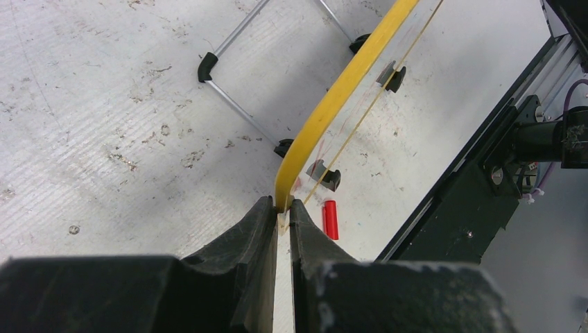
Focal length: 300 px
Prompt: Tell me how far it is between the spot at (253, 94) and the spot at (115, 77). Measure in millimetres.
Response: It's about 112 millimetres.

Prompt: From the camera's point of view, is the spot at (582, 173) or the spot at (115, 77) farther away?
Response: Farther: the spot at (582, 173)

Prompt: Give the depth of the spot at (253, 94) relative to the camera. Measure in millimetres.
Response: The depth is 280 millimetres.

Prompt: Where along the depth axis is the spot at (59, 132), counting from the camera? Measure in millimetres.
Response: It's about 213 millimetres away.

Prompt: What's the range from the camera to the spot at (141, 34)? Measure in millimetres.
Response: Around 236 millimetres.

